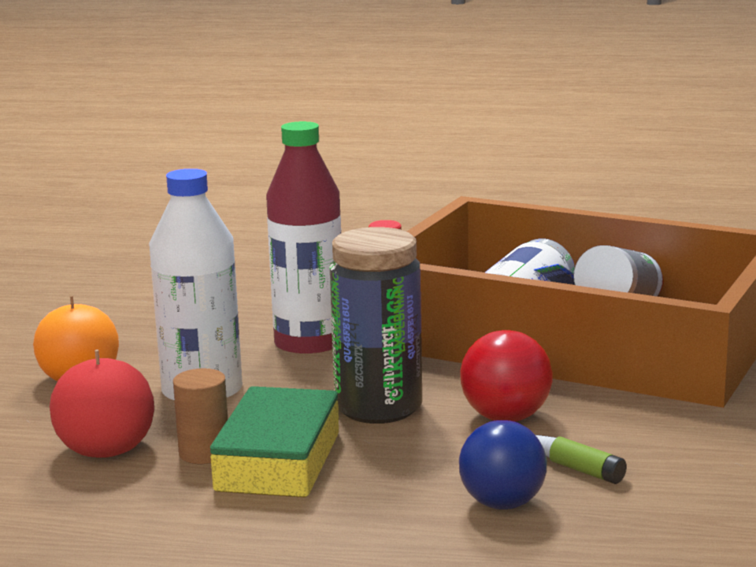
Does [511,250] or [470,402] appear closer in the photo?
[470,402]

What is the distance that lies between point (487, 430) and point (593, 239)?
40.4 centimetres

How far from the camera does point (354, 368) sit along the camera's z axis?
41.23 inches

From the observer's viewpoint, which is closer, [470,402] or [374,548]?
[374,548]

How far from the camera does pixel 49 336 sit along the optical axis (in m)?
1.117

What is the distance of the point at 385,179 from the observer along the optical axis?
1683 millimetres

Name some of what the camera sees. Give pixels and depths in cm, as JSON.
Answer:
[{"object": "jar", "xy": [376, 324], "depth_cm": 103.1}]

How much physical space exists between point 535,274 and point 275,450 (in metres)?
0.333

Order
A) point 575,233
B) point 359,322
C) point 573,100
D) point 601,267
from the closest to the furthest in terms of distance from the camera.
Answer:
point 359,322, point 601,267, point 575,233, point 573,100

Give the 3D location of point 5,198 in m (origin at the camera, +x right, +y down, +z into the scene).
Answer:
(-0.422, -0.097, 1.651)

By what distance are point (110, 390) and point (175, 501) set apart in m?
0.092

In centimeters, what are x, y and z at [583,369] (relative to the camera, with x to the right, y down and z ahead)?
(15.8, 6.6, 111.8)

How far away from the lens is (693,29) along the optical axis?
253.4 cm

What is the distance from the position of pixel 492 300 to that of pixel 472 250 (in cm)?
21.4

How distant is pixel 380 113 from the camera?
1.994 meters

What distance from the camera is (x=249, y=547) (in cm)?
90.1

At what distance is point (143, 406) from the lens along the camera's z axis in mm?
1006

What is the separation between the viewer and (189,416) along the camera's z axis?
0.999 m
